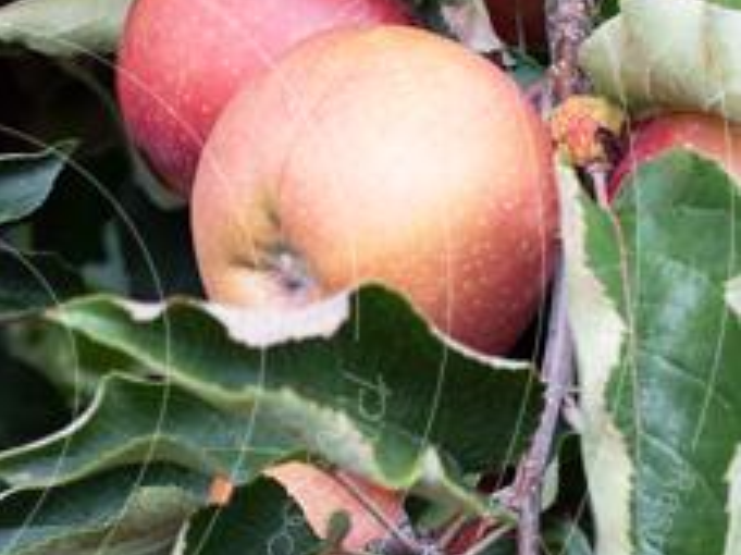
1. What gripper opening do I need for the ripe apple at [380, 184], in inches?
Around 3.0 in, I'd say.
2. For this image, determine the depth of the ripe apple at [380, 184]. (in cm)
85.8 cm.
